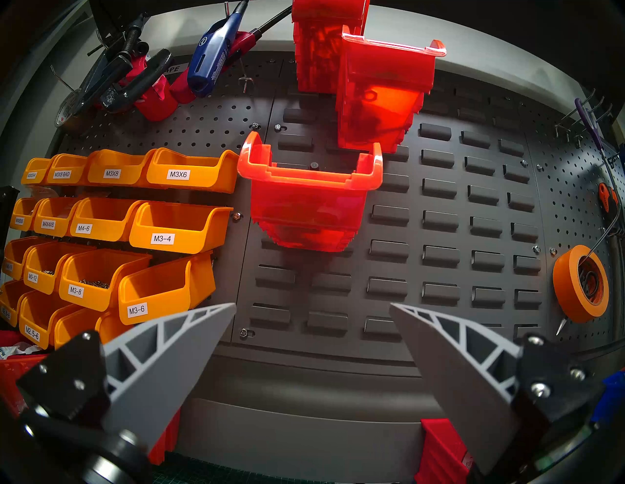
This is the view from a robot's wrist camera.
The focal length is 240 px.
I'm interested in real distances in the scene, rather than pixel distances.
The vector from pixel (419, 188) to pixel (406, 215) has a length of 4.9 centimeters.
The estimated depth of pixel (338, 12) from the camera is 22.7 centimeters.
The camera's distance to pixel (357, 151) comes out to 34.7 centimeters.
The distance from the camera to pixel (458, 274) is 30.9 centimeters.
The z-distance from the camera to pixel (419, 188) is 33.6 centimeters.
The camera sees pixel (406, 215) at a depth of 32.6 centimeters.
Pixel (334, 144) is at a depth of 35.0 centimeters.
